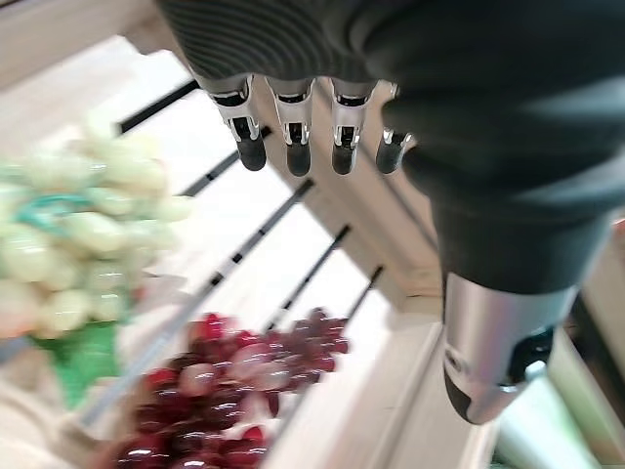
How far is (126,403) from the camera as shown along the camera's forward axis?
23.5 cm

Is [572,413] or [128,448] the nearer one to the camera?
[128,448]

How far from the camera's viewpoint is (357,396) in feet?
1.180

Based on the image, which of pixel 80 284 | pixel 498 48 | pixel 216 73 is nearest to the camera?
pixel 498 48

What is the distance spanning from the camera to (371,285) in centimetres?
39.7

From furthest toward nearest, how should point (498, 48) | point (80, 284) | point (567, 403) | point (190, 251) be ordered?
point (567, 403) → point (190, 251) → point (80, 284) → point (498, 48)

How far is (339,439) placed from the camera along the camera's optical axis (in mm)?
342

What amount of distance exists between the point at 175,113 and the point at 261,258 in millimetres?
161

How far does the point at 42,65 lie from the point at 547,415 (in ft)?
1.892

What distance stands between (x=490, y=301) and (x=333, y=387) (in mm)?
317

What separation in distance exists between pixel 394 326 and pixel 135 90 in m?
0.387

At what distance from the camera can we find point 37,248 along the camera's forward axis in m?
0.174

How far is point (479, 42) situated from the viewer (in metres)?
0.040

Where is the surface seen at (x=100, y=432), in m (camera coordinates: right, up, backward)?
(-0.162, -0.132, -0.223)

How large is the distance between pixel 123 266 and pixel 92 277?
1.9 centimetres

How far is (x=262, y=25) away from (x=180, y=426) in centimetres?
24.8

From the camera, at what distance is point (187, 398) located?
22.9 cm

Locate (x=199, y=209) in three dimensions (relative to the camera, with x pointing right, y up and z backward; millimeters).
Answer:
(-115, 41, -290)

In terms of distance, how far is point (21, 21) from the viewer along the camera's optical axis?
0.152 meters

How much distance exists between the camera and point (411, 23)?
1.74 inches

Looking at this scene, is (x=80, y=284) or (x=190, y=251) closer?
(x=80, y=284)

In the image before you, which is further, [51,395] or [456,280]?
[51,395]

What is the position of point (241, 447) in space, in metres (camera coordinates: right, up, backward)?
(-0.058, -0.143, -0.225)
